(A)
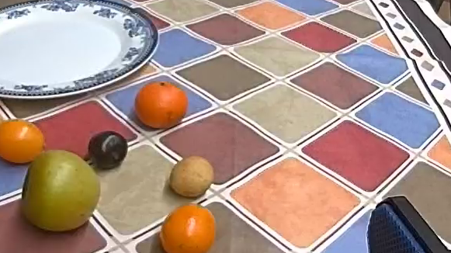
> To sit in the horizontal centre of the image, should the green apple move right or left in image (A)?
right
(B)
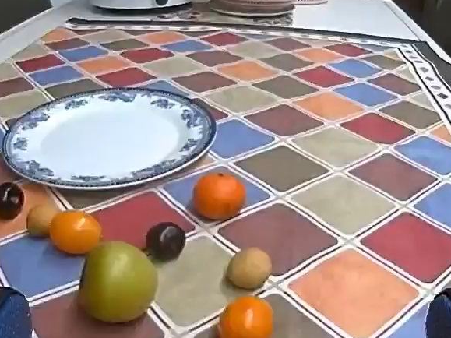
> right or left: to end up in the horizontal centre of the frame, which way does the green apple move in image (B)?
right
